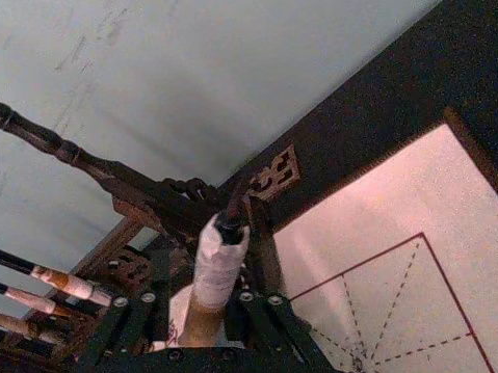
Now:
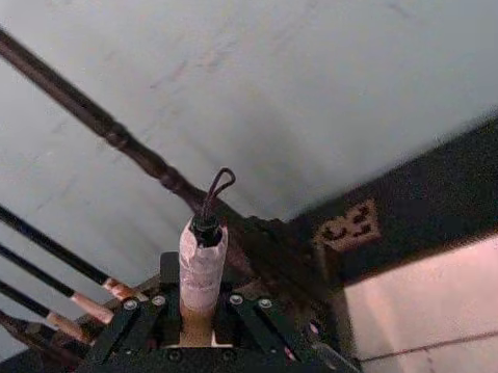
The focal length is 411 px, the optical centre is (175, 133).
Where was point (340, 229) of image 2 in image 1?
[267, 179]
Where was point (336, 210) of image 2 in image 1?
[264, 162]
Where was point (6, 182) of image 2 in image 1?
out of view
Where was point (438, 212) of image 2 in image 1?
[347, 144]
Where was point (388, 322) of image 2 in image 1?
[311, 258]
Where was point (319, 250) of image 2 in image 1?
[246, 203]
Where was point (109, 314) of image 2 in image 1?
[51, 304]
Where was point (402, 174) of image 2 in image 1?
[317, 115]
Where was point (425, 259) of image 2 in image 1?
[339, 191]
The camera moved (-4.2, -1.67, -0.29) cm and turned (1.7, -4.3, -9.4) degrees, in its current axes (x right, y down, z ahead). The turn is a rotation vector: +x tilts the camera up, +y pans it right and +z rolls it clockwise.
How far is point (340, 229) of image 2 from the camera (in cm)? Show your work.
Match in image 1: (267, 179)
Lens distortion: small
Without the rotation = (267, 179) rotated by (-1.7, 4.3, 9.4) degrees = (290, 210)
Parallax in x = 290 - 340 = -50 px
Pixels from centre = 290 - 175 = 115 px
Depth = (focal length · move right - pixels from centre · move ahead) / parallax = (411 · (-4.2) - 115 · (-0.29)) / (-50) = (-1726.2 - (-33.35)) / (-50) = -1692.85 / (-50) = 33.9 cm
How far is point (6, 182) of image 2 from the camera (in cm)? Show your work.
Match in image 1: out of view, so can't triangulate
Depth by eye ≈ 45.3 cm
